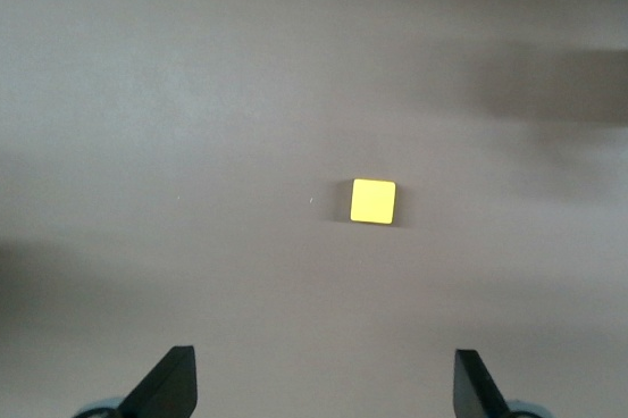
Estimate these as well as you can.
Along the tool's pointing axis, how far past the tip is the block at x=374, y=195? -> about 0.37 m
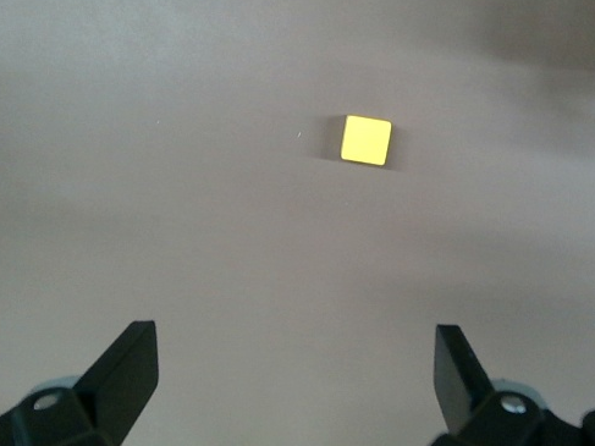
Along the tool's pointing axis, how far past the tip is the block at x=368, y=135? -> about 0.38 m
